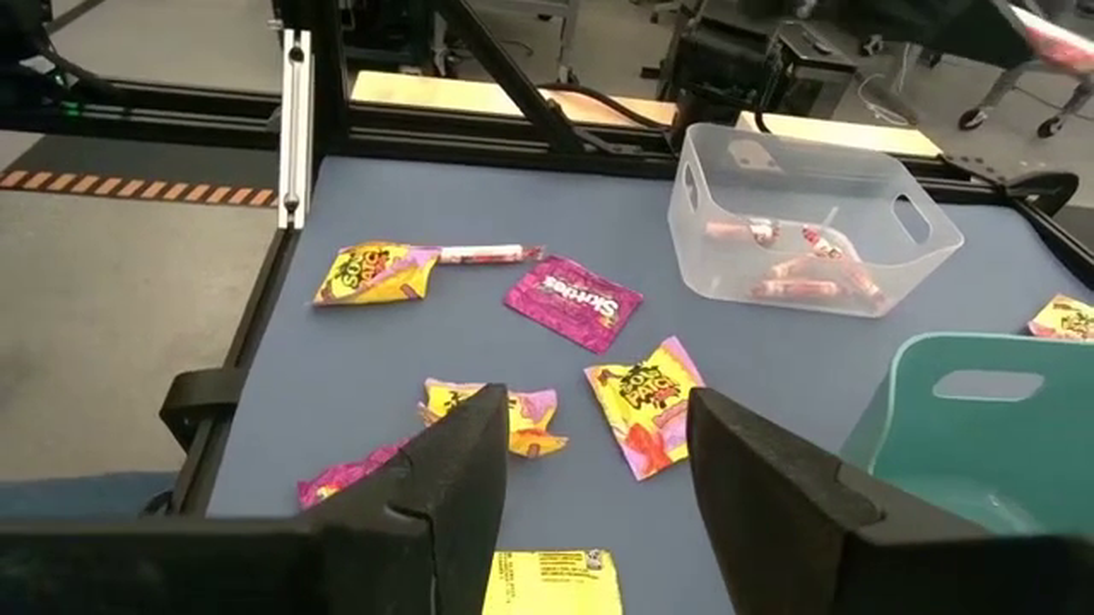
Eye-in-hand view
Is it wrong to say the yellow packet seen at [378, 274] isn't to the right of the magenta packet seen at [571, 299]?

no

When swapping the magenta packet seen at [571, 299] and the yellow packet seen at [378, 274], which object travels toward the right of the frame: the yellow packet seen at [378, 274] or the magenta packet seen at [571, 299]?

the yellow packet

